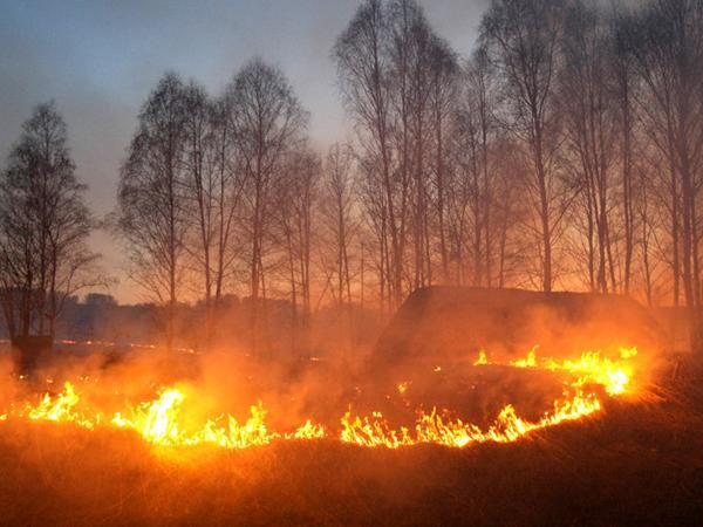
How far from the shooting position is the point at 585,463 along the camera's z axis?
757 cm

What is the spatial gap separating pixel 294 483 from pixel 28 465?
2.88 metres

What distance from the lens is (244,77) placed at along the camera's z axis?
2180cm

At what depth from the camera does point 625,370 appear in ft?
35.1

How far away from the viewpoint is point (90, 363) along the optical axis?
486 inches

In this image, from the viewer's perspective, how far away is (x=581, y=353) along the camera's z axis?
13.6 m

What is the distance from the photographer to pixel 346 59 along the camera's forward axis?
67.2 feet

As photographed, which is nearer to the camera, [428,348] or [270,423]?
[270,423]

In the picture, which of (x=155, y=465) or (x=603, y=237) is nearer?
(x=155, y=465)

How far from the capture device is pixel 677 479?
7.23 metres

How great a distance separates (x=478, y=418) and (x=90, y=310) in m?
30.4

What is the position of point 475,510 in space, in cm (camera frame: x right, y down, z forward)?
(125, 250, 637)

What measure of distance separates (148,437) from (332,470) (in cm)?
217

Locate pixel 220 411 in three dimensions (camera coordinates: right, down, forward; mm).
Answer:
(-1835, 2081, 8726)

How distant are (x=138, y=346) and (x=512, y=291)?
1670 centimetres

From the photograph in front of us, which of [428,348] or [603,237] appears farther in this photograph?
[603,237]

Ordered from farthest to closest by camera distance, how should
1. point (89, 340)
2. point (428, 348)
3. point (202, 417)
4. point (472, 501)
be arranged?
point (89, 340)
point (428, 348)
point (202, 417)
point (472, 501)

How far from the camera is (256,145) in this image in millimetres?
21820

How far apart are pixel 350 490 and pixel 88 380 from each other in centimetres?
609

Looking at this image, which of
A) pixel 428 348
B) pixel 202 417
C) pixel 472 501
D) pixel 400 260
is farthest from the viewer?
pixel 400 260

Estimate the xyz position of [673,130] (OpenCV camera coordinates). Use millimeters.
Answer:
(10827, -4479, 21282)

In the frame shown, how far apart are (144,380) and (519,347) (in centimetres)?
834

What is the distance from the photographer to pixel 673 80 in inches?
832
